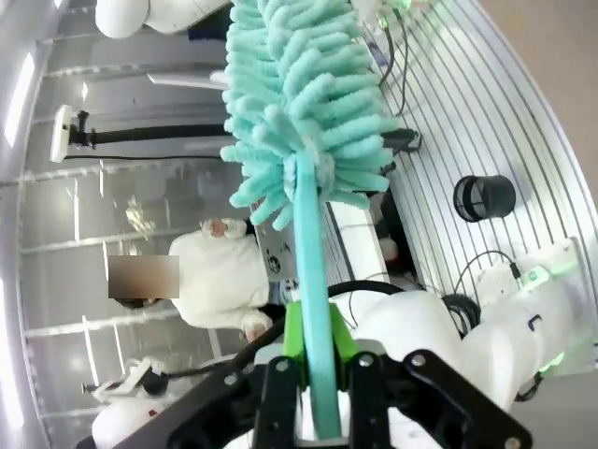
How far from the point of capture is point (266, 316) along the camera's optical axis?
59.10 inches

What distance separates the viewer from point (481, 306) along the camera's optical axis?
59.7 centimetres

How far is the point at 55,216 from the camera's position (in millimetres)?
2072

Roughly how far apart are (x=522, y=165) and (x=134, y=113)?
9.831 feet

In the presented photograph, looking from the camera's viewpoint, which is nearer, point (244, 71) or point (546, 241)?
point (244, 71)

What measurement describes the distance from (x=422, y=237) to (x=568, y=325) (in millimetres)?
420

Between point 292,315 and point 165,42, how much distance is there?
3693 mm

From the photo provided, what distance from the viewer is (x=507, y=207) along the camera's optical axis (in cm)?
51.8

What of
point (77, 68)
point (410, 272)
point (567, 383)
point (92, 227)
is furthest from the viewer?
point (77, 68)

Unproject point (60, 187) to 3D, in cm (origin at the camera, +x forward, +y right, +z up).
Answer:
(214.0, -186.3, 33.7)

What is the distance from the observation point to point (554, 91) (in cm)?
31.2

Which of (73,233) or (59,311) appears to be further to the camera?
(73,233)

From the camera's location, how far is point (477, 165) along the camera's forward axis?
59.3cm

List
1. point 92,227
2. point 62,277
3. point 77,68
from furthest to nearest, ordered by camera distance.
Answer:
point 77,68, point 92,227, point 62,277

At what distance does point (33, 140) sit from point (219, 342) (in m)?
2.267

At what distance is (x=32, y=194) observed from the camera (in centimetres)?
200.2

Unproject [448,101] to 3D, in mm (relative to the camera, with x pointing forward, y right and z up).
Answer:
(632, 315, 275)

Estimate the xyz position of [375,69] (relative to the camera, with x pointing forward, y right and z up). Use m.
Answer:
(0.810, 0.200, 0.428)

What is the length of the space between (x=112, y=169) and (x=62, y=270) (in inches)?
35.61

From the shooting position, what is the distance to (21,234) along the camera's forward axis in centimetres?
188.7

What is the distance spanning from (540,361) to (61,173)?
293.5 centimetres

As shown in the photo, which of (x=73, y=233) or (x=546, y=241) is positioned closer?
(x=546, y=241)

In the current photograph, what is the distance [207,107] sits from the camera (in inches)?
116.32
